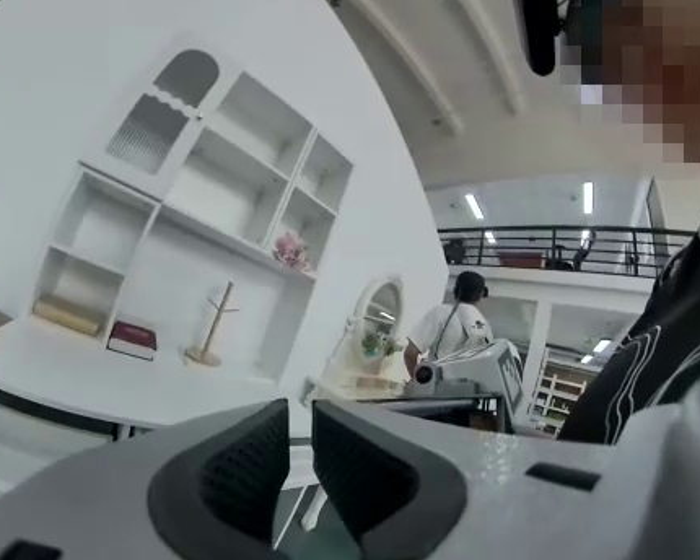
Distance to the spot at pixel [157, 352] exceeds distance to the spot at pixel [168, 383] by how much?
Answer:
16.1cm
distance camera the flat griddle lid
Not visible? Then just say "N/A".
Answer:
N/A
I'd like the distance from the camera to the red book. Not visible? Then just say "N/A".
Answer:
56.4cm
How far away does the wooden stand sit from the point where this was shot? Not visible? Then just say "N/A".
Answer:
84.6cm
